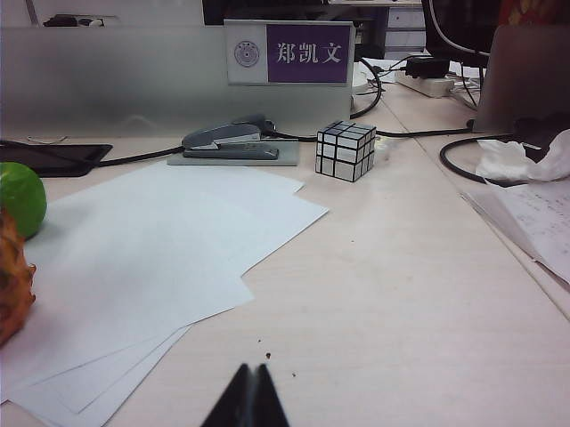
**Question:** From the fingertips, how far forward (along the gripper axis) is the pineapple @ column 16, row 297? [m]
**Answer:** Approximately 0.146 meters.

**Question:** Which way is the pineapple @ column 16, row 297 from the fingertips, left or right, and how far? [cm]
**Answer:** Left: 18.6 centimeters.

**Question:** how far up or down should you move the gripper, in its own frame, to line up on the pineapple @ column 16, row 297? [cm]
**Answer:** Down: 11.8 centimeters.

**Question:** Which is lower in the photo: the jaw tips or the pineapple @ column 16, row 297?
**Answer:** The jaw tips.

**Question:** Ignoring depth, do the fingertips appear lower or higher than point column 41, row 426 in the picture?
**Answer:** Higher.

